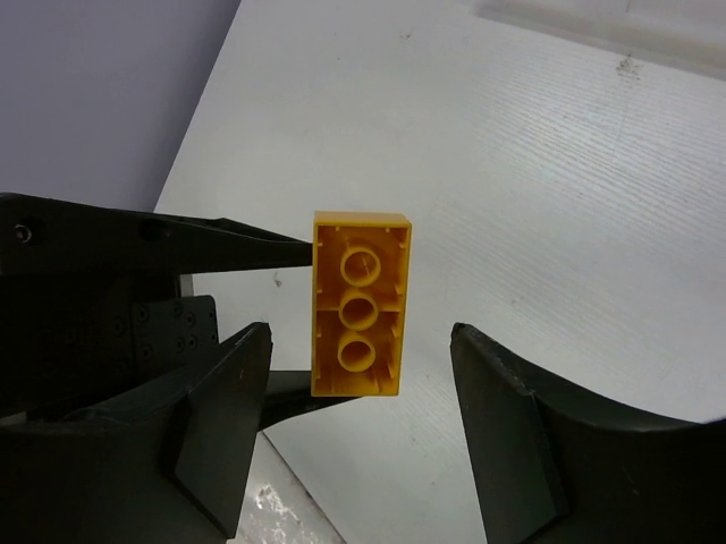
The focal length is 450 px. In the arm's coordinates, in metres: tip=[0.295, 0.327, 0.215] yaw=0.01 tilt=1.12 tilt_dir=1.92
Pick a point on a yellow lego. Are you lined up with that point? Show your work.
Yellow lego: pixel (361, 249)
Going straight down, the gripper lands at: (365, 332)
Offset right in the picture ≈ 0.006 m
Offset up in the picture ≈ 0.026 m
Picture right, in the arm's axes = (cos(yaw), sin(yaw)) = (cos(0.01), sin(0.01)) = (1.000, 0.010)
Picture up, in the arm's axes = (-sin(yaw), cos(yaw)) = (-0.010, 1.000)
Move = offset right · picture right + offset up · picture up = 0.006 · (1.000, 0.010) + 0.026 · (-0.010, 1.000) = (0.006, 0.026) m
Target = tip + move = (0.295, 0.327) + (0.006, 0.026) = (0.301, 0.353) m
Length of the move = √(0.006² + 0.026²) = 0.027 m
Lined up (within 0.02 m)? 0.027 ≥ 0.02, so no
